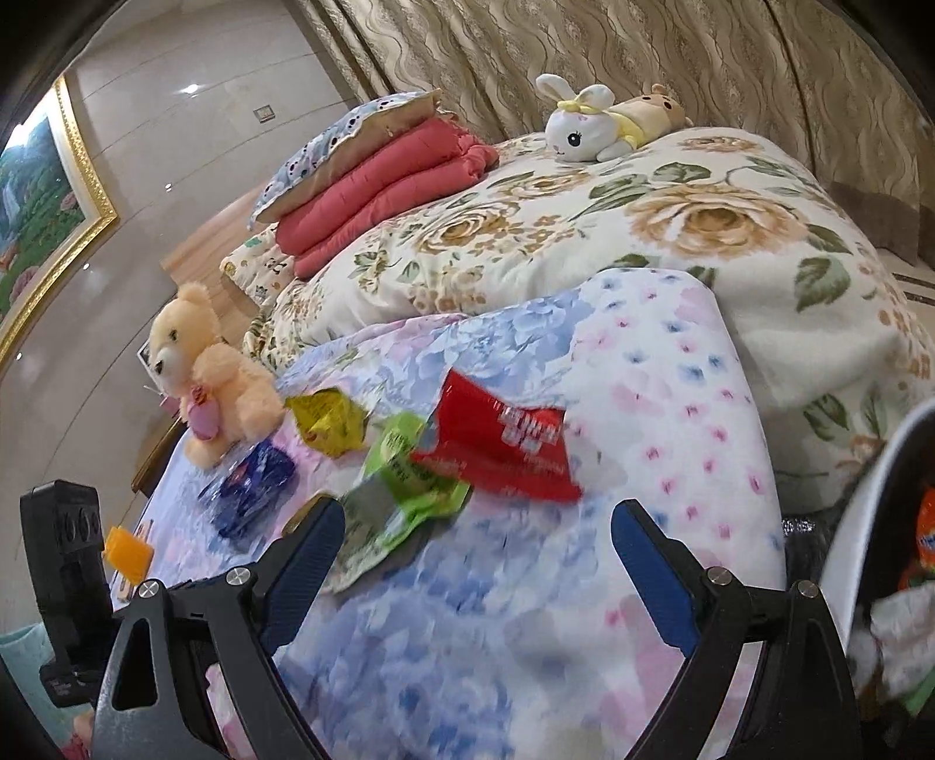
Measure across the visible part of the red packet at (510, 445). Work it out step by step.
Real size ≈ 6.6 cm
Endpoints: (431, 416), (569, 467)
Size in the image = sqrt((569 - 431)^2 + (467 - 416)^2) = 147 px
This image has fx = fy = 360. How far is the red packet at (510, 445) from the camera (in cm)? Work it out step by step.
Distance = focal length * real size / size in the image = 360 * 6.6 / 147 = 16.2 cm
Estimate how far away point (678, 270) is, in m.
0.250
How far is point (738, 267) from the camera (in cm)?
22.3
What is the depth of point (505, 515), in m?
0.174
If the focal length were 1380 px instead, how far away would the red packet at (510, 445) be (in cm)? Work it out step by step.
Distance = focal length * real size / size in the image = 1380 * 6.6 / 147 = 62.0 cm
